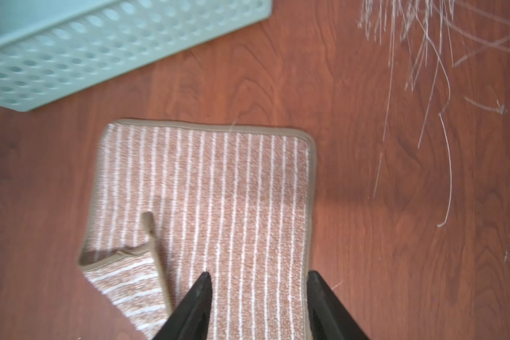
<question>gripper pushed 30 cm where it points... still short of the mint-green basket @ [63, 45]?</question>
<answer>no</answer>
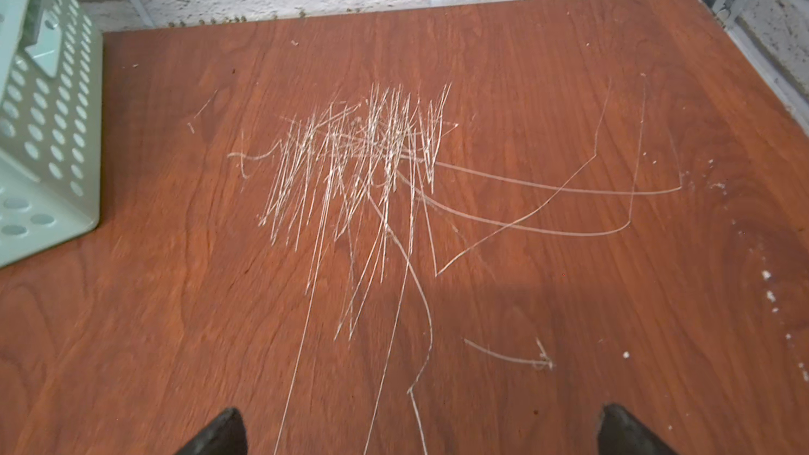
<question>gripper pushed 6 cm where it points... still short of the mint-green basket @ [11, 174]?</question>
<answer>yes</answer>
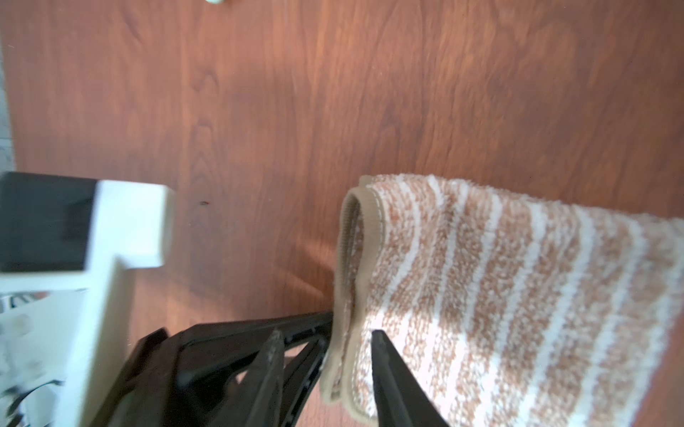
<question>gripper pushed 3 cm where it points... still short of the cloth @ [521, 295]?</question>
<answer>no</answer>
